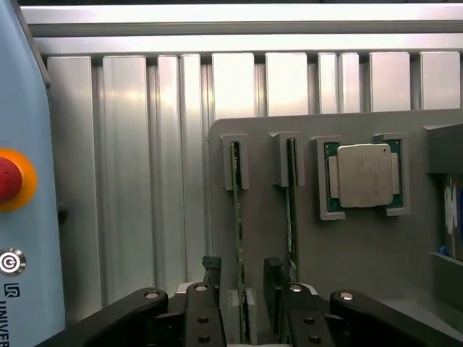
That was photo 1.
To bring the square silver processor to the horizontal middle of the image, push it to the left.
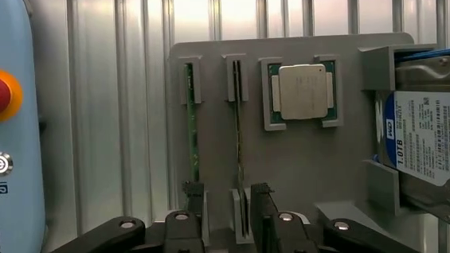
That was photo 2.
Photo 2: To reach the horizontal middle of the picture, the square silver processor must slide left.
